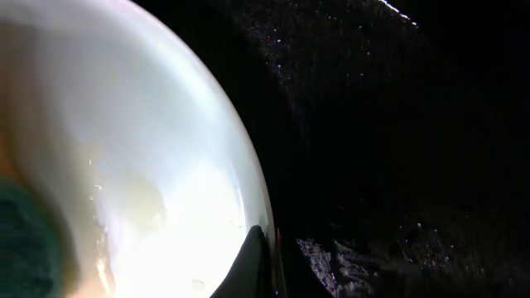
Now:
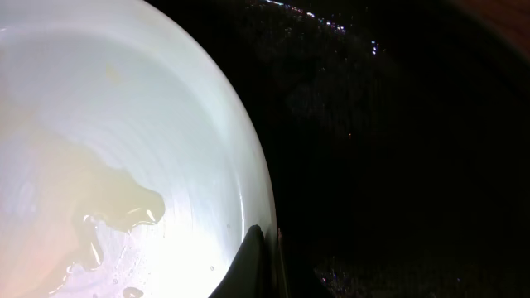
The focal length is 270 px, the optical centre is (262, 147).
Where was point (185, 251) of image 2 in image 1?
[130, 208]
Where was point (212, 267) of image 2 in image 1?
[157, 220]
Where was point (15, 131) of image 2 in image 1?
out of view
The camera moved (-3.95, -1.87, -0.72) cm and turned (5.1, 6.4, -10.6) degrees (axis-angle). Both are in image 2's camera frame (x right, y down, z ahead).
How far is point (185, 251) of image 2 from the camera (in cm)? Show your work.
In image 1: (130, 208)
Lens distortion: small
With the camera's turn undone = (130, 208) rotated by (-5.1, -6.4, 10.6) degrees = (75, 208)
Disparity in x = 75 - 185 = -110 px
Pixels from centre = 75 - 262 = -187 px
Depth = (focal length * move right - pixels from centre * move ahead) / disparity = (270 * (-3.95) - (-187) * (-0.72)) / (-110) = (-1066.5 - 134.64) / (-110) = -1201.14 / (-110) = 10.9 cm
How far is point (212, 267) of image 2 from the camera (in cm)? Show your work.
In image 1: (157, 220)
Lens distortion: small
With the camera's turn undone = (157, 220) rotated by (-5.1, -6.4, 10.6) degrees = (102, 226)
Disparity in x = 102 - 212 = -110 px
Pixels from centre = 102 - 262 = -160 px
Depth = (focal length * move right - pixels from centre * move ahead) / disparity = (270 * (-3.95) - (-160) * (-0.72)) / (-110) = (-1066.5 - 115.2) / (-110) = -1181.7 / (-110) = 10.7 cm
